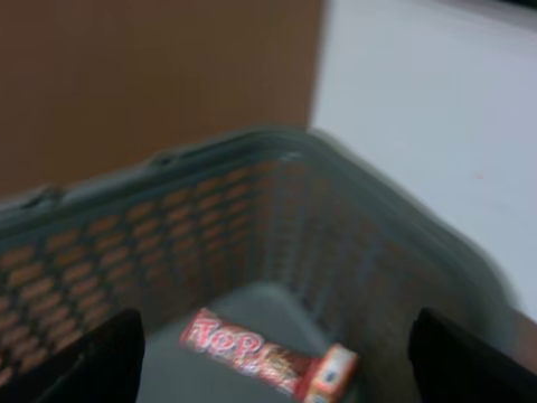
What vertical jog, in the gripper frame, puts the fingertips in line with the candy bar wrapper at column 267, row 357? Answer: 299 millimetres down
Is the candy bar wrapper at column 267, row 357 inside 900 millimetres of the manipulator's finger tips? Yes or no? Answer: yes
